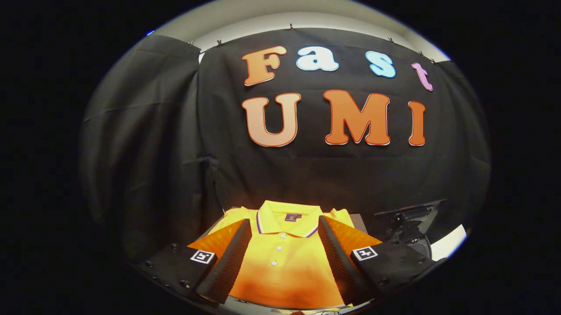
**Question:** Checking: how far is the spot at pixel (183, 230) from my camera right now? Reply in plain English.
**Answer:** It's roughly 0.547 m from the lens.

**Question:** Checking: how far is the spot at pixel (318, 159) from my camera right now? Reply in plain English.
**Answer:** It's roughly 0.712 m from the lens.

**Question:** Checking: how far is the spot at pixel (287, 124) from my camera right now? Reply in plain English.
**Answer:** It's roughly 0.691 m from the lens.

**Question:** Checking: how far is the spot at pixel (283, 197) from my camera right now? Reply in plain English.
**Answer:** It's roughly 0.809 m from the lens.

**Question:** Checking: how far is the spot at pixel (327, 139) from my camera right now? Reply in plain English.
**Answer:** It's roughly 0.670 m from the lens.

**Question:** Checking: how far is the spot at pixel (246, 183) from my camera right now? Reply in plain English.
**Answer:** It's roughly 0.843 m from the lens.

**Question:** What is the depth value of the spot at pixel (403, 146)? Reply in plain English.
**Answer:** Maybe 0.589 m.

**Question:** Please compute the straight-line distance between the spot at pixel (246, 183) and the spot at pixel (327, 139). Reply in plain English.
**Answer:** roughly 0.555 m

